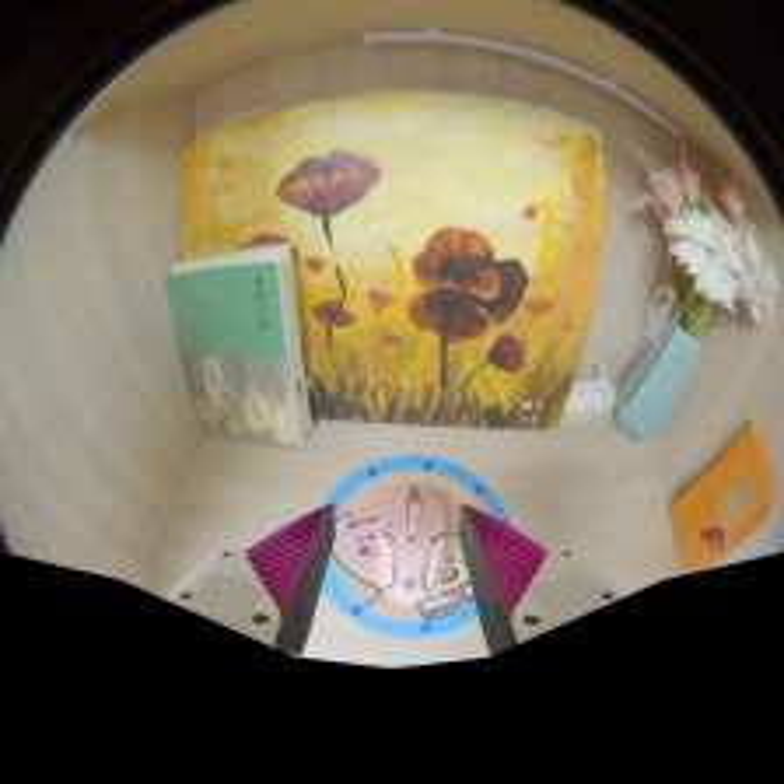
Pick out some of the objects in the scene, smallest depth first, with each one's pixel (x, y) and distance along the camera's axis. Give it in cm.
pink computer mouse: [411, 533]; 26.7 cm
poppy flower painting: [449, 246]; 27.3 cm
green book: [232, 313]; 28.9 cm
round blue mouse pad: [358, 498]; 33.3 cm
white power strip: [593, 390]; 41.0 cm

